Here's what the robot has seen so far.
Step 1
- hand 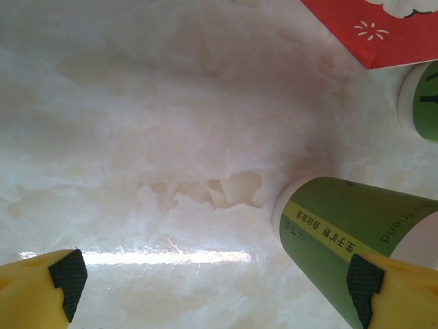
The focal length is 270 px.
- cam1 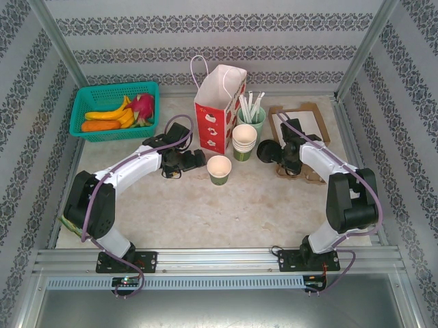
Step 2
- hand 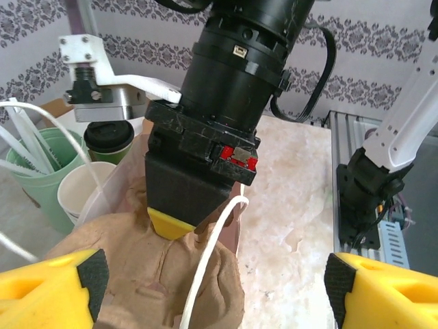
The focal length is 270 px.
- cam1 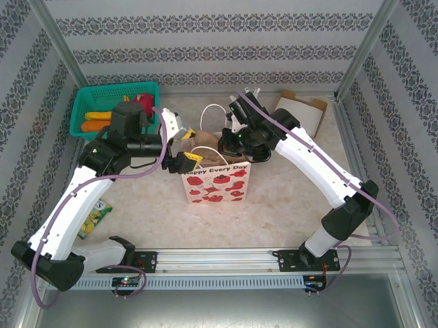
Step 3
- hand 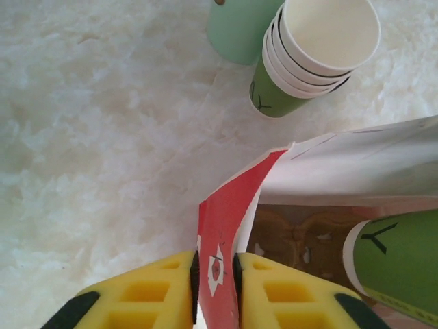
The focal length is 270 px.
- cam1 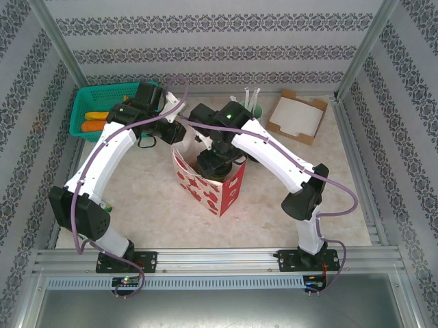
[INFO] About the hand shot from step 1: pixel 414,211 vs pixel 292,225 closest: pixel 414,211
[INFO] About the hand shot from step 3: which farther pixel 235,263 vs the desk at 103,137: desk at 103,137
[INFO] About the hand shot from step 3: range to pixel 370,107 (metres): 0.398
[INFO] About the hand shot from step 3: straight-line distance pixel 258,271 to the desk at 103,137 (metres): 0.309
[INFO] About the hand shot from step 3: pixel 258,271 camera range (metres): 0.075
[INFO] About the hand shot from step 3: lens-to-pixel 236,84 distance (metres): 0.374
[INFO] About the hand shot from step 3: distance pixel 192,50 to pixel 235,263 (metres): 0.347
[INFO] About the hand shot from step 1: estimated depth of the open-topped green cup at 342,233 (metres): 0.131
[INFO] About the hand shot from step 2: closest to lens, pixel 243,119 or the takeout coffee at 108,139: pixel 243,119
